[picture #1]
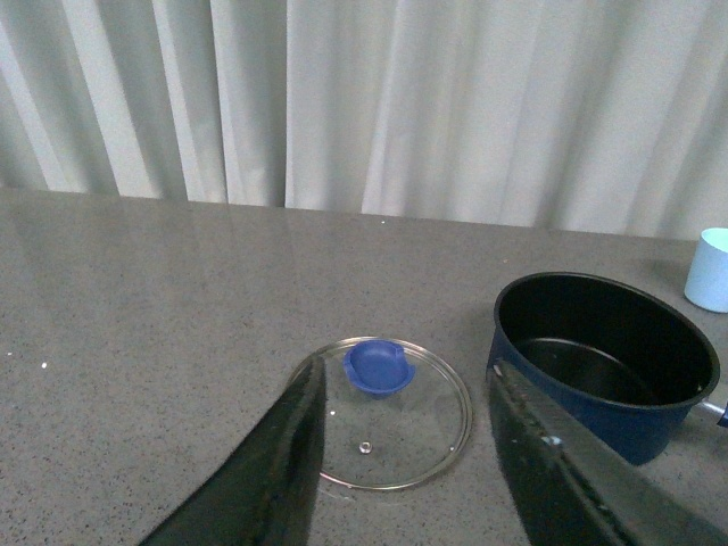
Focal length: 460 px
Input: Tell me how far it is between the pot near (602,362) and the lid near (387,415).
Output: 23.0 centimeters
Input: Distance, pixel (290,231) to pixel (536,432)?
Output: 64.5 centimeters
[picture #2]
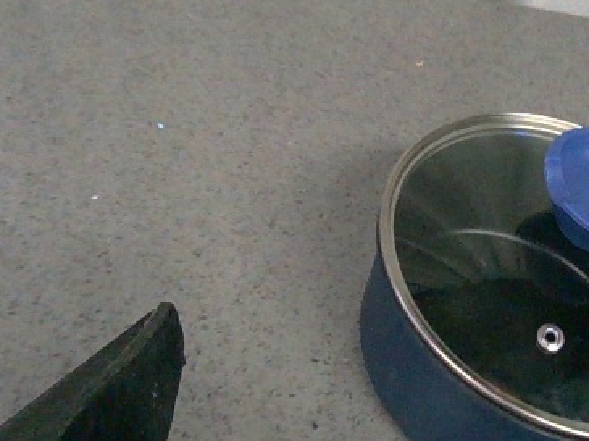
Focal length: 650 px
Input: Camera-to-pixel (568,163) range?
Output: 24.5 centimeters
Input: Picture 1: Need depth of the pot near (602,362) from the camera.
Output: 45.3 centimeters
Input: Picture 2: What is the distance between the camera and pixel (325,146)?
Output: 42.3 centimeters
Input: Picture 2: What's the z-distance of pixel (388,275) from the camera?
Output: 25.2 centimeters
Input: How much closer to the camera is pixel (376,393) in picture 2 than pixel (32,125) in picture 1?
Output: 40.8 centimeters
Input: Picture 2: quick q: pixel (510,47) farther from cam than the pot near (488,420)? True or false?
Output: True
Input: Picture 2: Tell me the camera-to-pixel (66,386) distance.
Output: 8.4 centimeters
